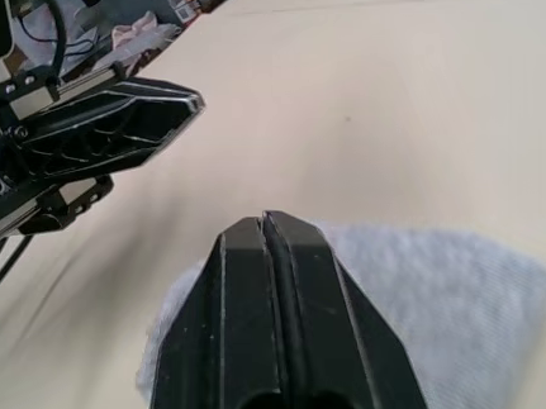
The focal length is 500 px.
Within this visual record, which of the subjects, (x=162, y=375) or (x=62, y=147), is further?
(x=62, y=147)

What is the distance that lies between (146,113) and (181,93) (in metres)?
0.01

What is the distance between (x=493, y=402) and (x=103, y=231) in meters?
0.30

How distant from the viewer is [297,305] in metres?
0.07

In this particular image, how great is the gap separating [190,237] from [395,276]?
16.6cm

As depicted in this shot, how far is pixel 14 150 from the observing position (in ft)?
0.56

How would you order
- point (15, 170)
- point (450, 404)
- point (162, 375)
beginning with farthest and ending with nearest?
point (15, 170) > point (450, 404) > point (162, 375)

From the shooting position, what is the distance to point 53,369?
0.900ft

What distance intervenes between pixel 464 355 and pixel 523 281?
0.03 meters

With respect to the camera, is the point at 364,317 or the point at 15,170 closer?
the point at 364,317

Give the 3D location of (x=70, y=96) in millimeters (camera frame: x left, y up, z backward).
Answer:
(74, 39, -173)

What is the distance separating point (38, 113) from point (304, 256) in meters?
0.14

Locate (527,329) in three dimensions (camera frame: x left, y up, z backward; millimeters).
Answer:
(-66, -33, -134)

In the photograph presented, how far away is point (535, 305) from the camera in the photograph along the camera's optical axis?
0.14 meters

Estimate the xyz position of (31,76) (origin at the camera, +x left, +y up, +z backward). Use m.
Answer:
(0.095, 0.050, -0.186)

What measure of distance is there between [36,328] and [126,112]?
0.757 ft

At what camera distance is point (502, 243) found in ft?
0.55

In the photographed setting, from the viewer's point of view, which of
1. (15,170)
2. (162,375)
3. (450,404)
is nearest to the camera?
(162,375)

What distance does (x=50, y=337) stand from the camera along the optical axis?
11.79 inches

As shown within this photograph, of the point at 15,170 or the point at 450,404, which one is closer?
the point at 450,404

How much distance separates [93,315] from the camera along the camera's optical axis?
29.0 centimetres

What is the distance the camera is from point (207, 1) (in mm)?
1072

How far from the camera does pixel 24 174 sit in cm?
17.7
